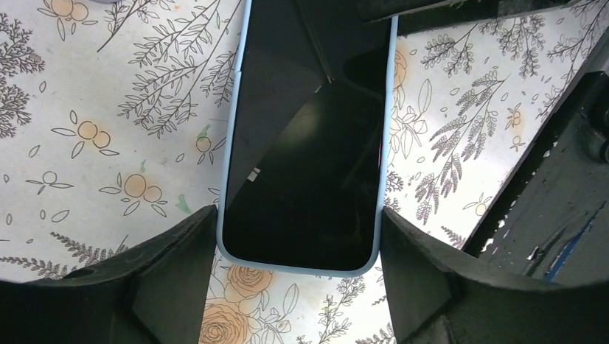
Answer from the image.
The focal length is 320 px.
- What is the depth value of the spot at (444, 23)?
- 17.4 cm
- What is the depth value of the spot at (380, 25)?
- 15.0 cm
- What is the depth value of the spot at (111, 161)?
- 16.8 cm
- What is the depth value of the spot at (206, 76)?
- 17.1 cm
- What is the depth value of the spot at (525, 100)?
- 20.9 cm
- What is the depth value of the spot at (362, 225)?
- 14.1 cm
